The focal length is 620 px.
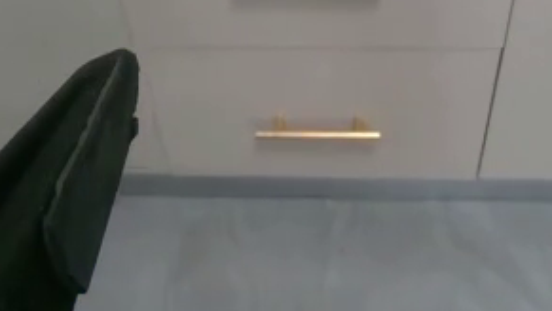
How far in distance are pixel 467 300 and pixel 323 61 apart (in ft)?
1.236

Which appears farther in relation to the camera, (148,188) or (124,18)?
(148,188)

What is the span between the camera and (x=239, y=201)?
37.55 inches

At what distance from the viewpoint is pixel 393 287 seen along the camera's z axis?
0.841m

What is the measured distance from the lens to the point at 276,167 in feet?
2.844

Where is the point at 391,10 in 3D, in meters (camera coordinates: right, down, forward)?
(0.125, -0.156, 0.645)

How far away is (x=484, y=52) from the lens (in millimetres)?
679

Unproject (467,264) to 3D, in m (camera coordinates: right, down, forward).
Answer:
(0.265, 0.149, 0.848)

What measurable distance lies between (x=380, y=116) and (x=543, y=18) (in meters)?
0.230

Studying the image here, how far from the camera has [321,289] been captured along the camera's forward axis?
0.854 meters

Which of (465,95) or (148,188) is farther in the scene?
(148,188)

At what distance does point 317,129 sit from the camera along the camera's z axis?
79.9 centimetres

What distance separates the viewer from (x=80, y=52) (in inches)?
28.98

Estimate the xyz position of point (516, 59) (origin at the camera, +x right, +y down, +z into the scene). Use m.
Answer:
(0.280, -0.110, 0.686)

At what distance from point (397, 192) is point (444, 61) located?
0.919 ft

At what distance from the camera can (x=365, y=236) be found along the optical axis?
891 mm

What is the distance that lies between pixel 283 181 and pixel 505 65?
1.220ft

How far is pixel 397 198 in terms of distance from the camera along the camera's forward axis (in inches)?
36.51

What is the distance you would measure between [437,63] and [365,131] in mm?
129

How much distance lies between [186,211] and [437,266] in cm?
37.5
